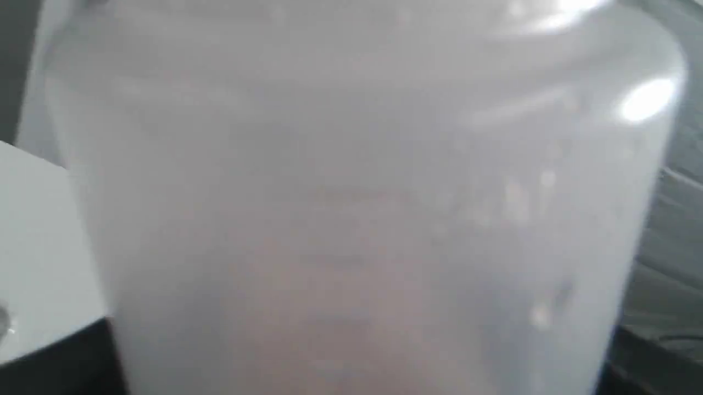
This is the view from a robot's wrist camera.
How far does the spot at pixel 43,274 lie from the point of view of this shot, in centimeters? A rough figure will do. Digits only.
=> 44
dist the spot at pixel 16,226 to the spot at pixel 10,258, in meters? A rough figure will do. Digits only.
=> 0.04
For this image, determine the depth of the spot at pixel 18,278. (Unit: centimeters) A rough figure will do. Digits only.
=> 43
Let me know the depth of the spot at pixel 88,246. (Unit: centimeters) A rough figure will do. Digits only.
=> 49
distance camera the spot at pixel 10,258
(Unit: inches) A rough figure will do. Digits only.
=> 17
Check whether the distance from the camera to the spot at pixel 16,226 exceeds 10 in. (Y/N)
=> Y.
